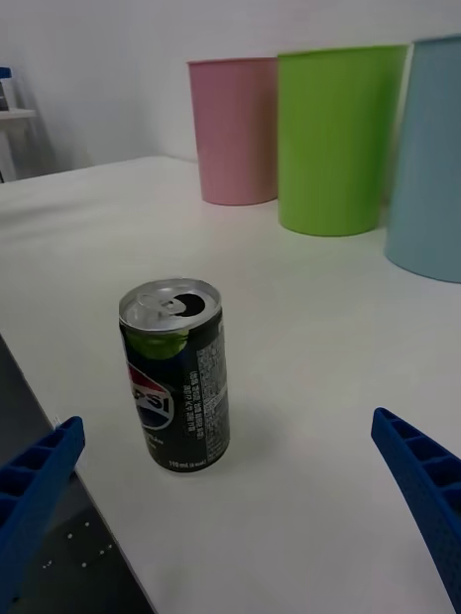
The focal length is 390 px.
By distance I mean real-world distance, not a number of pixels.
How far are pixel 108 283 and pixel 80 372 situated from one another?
161mm

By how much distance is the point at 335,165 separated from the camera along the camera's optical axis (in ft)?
1.65

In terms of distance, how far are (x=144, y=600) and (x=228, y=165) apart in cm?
62.0

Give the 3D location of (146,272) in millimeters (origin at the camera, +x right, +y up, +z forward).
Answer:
(-101, 41, 470)

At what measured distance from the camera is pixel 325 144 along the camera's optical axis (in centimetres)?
49.4

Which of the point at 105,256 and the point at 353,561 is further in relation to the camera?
the point at 105,256

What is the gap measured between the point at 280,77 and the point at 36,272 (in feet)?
1.30

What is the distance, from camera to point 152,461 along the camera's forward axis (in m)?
0.23

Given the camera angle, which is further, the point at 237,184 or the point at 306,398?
the point at 237,184

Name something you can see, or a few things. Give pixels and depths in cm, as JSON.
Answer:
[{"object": "lime green bin", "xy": [338, 138], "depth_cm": 48.6}, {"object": "pink bin", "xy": [235, 128], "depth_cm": 63.2}, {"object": "light blue bin", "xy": [434, 158], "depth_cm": 38.2}, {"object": "aluminum can", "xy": [175, 376], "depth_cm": 18.8}]

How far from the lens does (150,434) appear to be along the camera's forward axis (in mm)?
218

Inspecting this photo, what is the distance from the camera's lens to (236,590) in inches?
6.75

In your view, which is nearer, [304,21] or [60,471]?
[60,471]

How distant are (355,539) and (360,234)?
44.4cm

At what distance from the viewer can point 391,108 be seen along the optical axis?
484 millimetres

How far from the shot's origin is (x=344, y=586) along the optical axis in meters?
0.17

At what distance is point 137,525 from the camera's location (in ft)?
0.66

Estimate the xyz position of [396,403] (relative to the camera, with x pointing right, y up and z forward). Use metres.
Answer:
(0.115, -0.067, 0.269)
